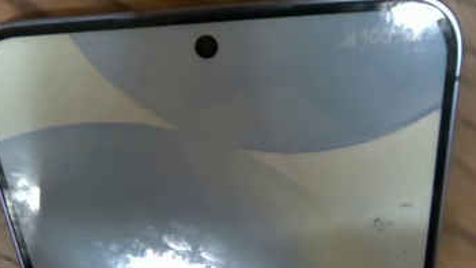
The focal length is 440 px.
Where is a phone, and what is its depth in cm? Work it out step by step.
Pixel: (218, 139)
Edge pixels: (7, 215), (440, 207)
Size in pixels = sqrt((440 - 7)**2 + (215 - 207)**2) = 433 px
True size ~ 7.7 cm
Distance = focal length * true size / size in pixels = 440 * 7.7 / 433 = 7.8 cm
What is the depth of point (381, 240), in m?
0.078
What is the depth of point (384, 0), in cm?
6.6
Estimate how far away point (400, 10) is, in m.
0.065
